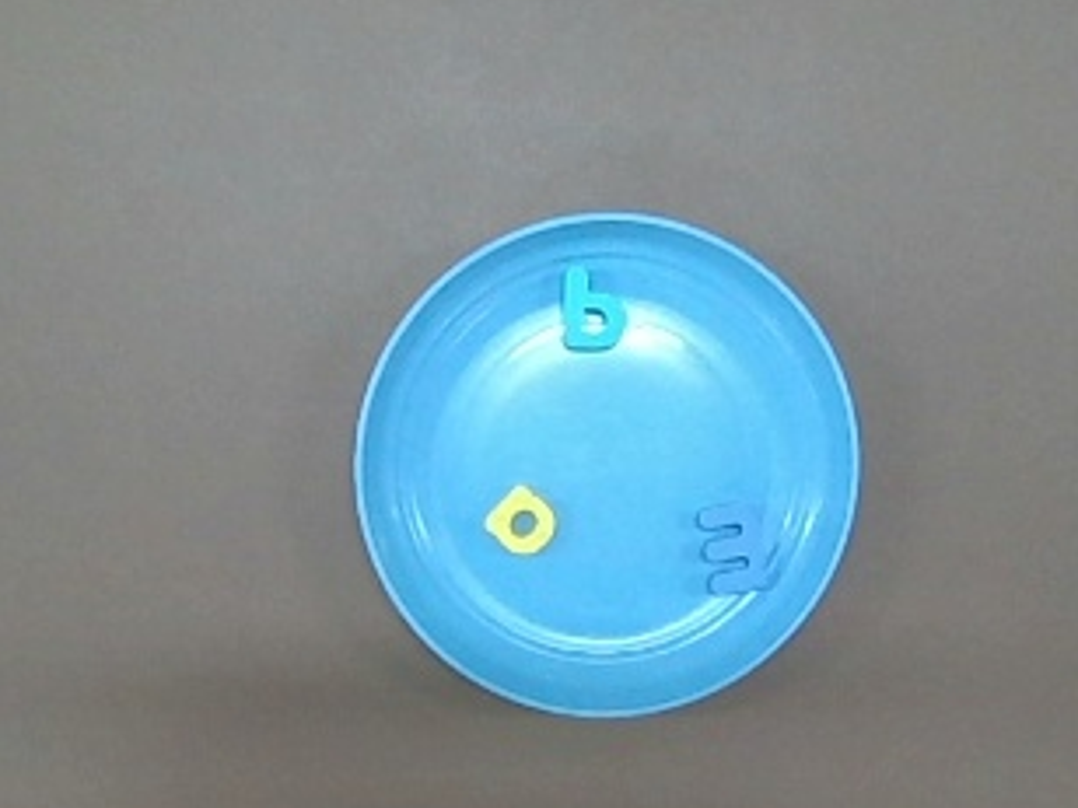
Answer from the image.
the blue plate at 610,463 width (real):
19.5 centimetres
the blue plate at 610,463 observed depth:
54.7 centimetres
